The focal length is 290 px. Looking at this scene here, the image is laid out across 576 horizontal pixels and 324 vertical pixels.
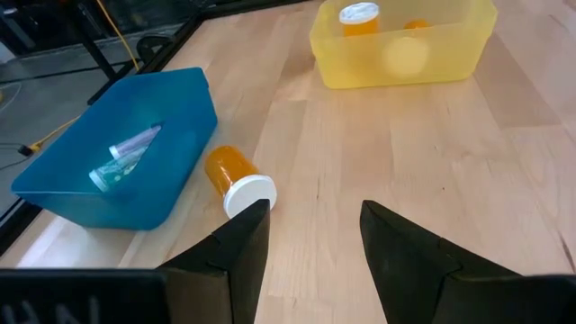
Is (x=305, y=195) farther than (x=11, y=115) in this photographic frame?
No

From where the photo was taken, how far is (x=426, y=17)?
0.391 meters

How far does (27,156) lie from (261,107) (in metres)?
2.622

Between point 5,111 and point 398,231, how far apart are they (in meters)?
4.096

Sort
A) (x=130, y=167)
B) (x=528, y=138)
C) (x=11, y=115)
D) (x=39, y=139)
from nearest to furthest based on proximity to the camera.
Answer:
(x=528, y=138) < (x=130, y=167) < (x=39, y=139) < (x=11, y=115)

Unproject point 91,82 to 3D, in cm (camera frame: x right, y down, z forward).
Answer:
(-206.2, -85.5, 298.5)

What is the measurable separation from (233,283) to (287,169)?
0.229 m

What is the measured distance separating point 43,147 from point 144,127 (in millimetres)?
2478

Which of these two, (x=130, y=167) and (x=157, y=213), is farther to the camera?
(x=130, y=167)

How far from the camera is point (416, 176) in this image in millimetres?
249

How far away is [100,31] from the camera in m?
3.352

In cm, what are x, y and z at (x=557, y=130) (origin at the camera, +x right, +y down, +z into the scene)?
(23.0, -2.9, 24.9)

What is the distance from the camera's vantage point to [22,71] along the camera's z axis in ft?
11.640

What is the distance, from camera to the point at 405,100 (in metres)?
0.322

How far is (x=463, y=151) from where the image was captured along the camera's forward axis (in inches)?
10.07

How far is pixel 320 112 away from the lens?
13.42 inches

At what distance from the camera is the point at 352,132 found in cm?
30.5

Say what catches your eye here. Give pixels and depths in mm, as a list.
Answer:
- blue bin (118, 154): 332 mm
- yellow bin (406, 54): 314 mm
